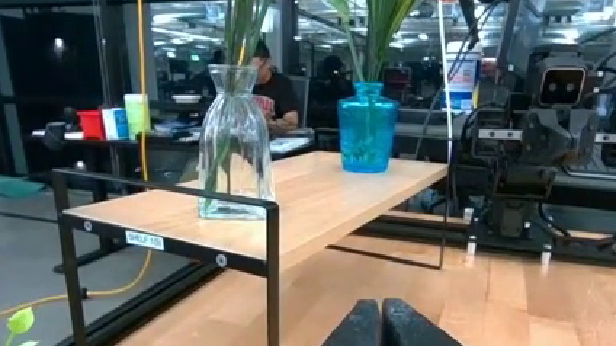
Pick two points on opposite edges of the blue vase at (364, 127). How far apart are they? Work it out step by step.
Physical size ≈ 6.2 cm
Endpoints: (340, 127), (394, 127)
Size in pixels = 394 - 340 = 54 px
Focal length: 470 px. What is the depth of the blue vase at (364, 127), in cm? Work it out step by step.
Depth = focal length × physical size / size in pixels = 470 × 6.2 / 54 = 54.0 cm
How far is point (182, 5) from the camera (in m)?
3.388
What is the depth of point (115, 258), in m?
2.972
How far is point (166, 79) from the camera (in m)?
3.547
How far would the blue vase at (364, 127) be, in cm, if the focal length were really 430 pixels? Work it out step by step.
Depth = focal length × physical size / size in pixels = 430 × 6.2 / 54 = 49.4 cm
